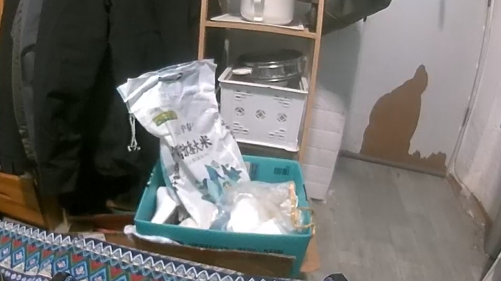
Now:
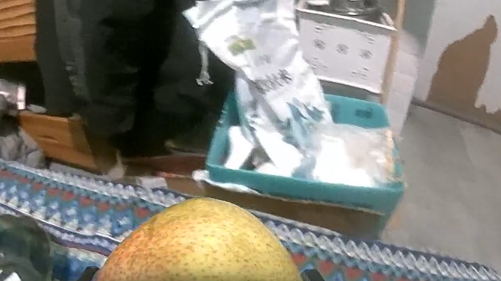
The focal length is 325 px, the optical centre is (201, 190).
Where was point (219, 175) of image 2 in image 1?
[144, 228]
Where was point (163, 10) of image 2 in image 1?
[103, 84]
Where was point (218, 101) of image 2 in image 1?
[149, 165]
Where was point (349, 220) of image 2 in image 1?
[264, 264]
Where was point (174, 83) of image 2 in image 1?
[111, 149]
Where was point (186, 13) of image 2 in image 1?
[119, 89]
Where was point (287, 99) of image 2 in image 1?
[206, 162]
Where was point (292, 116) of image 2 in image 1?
[210, 177]
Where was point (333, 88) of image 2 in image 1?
[254, 150]
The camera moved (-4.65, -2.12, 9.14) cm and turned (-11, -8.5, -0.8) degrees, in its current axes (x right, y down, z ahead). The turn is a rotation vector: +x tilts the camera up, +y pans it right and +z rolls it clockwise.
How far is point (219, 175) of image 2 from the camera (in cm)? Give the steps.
Match in image 1: (144, 228)
Lens distortion: small
Without the rotation = (144, 228) rotated by (11, 8.5, 0.8) degrees = (193, 165)
Parallax in x = 193 - 219 = -26 px
Pixels from centre = 193 - 201 = -8 px
Depth = (focal length * move right - pixels from centre * move ahead) / parallax = (325 * (-4.65) - (-8) * 9.14) / (-26) = (-1511.25 - (-73.12)) / (-26) = -1438.13 / (-26) = 55.3 cm
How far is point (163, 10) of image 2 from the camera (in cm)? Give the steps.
Match in image 1: (103, 84)
Lens distortion: too large to triangulate
Depth by eye ~ 54.8 cm
